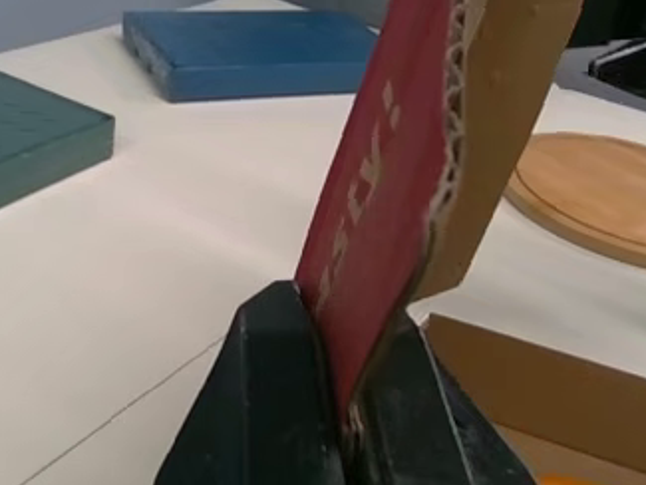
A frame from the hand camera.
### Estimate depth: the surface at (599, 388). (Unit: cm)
It's 34.8 cm away.

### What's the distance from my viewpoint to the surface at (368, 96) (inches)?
Somewhere near 3.5 in.

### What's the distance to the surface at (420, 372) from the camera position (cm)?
7.3 cm.

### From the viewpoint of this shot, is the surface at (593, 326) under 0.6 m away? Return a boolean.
true

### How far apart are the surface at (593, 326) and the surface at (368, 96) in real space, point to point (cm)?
Somewhere around 39.9 cm.

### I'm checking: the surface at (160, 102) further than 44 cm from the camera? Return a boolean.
true

